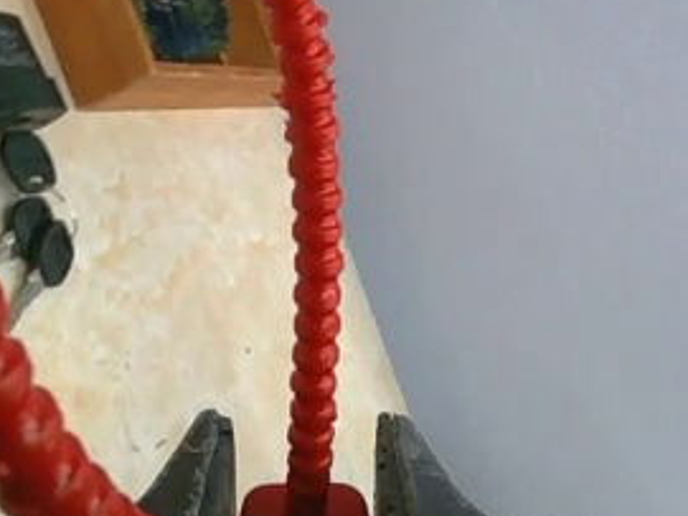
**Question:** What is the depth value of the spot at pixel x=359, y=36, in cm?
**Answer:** I'd estimate 81.6 centimetres.

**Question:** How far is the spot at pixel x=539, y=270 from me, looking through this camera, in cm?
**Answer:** The spot at pixel x=539, y=270 sits about 78.9 centimetres away.

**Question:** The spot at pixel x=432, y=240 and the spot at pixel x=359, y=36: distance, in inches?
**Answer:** 6.9 inches or so.

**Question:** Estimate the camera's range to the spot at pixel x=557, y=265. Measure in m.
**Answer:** It's about 0.784 metres away.

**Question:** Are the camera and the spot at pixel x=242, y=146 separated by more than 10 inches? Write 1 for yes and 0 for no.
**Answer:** 1

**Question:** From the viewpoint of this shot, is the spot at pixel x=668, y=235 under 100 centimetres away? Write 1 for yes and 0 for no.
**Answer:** 1

